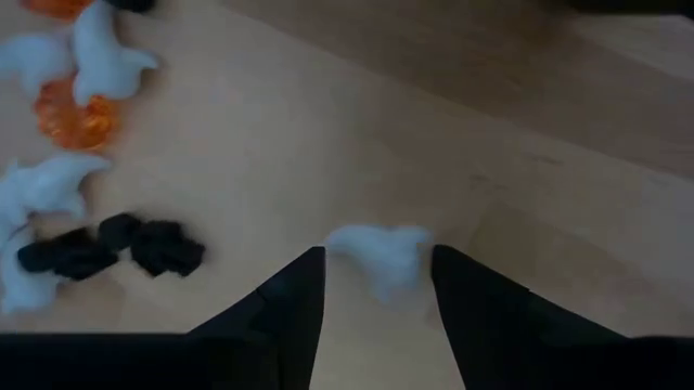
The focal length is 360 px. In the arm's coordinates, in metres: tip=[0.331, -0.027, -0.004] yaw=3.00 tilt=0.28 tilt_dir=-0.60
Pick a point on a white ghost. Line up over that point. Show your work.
White ghost: at (112, 64)
Where the gripper would land: (383, 254)
Error right in the image ≈ -0.082 m
Error up in the image ≈ 0.057 m
Image right, in the arm's axes = (cos(yaw), sin(yaw)) = (cos(3.00), sin(3.00)) = (-0.990, 0.141)
Image up, in the arm's axes = (-sin(yaw), cos(yaw)) = (-0.141, -0.990)
Move = error right · image right + error up · image up = -0.082 · (-0.990, 0.141) + 0.057 · (-0.141, -0.990) = (0.073, -0.068) m
Target = tip + move = (0.331, -0.027) + (0.073, -0.068) = (0.404, -0.095) m
Length of the move = √(0.073² + (-0.068)²) = 0.100 m
Already lined up (within 0.02 m)? 0.100 ≥ 0.02, so no
